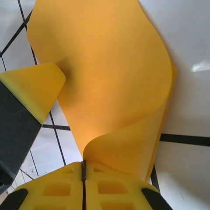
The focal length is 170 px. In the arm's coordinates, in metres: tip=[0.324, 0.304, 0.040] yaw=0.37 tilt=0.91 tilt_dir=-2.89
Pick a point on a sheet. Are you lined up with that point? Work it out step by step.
Sheet: at (115, 78)
Where the gripper would land if it went straight down: (117, 151)
Error right in the image ≈ -0.004 m
Error up in the image ≈ 0.045 m
Image right, in the arm's axes = (cos(yaw), sin(yaw)) = (cos(0.37), sin(0.37)) = (0.932, 0.362)
Image up, in the arm's axes = (-sin(yaw), cos(yaw)) = (-0.362, 0.932)
Move = error right * image right + error up * image up = -0.004 * (0.932, 0.362) + 0.045 * (-0.362, 0.932) = (-0.020, 0.040) m
New position = tip + move = (0.324, 0.304) + (-0.020, 0.040) = (0.304, 0.344) m
Distance to move = sqrt((-0.020)^2 + 0.040^2) = 0.045 m
Lined up (within 0.02 m)? 0.045 >= 0.02, so no
